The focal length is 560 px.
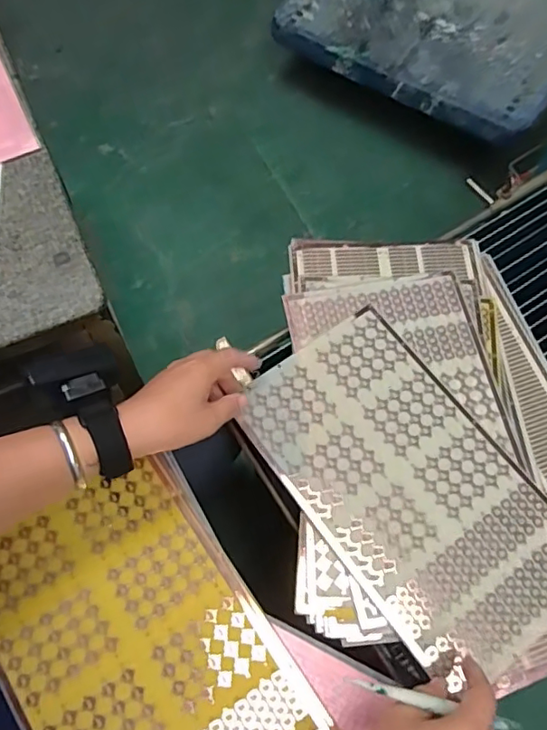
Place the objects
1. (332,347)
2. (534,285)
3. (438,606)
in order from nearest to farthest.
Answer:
(438,606), (332,347), (534,285)

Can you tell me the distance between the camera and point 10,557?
432 millimetres

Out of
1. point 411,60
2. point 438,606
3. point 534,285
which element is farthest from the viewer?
point 411,60

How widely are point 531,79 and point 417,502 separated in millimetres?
1013

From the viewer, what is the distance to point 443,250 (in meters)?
0.615

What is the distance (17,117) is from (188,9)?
106.9 centimetres

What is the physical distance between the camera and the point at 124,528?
45.7 centimetres

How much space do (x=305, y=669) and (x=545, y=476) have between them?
281 millimetres

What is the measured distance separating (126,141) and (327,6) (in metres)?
0.511

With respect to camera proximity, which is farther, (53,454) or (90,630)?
(90,630)

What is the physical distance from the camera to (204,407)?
436 mm

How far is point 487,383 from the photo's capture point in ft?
1.829

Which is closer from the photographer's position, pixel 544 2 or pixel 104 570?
pixel 104 570

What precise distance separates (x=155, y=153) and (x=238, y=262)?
34.1cm

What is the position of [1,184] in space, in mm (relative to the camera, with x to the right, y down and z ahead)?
(-279, -182, 566)

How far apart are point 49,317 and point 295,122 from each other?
0.968 metres

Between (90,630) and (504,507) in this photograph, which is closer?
(90,630)

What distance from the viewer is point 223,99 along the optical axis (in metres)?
1.318

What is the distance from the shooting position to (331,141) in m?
1.281

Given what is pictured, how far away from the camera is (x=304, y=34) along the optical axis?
120.1cm

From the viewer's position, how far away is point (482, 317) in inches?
23.02

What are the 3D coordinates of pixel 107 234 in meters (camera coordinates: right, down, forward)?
(-0.348, -0.267, 1.160)

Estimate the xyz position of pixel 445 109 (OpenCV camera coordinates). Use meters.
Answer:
(0.334, -0.499, 1.150)
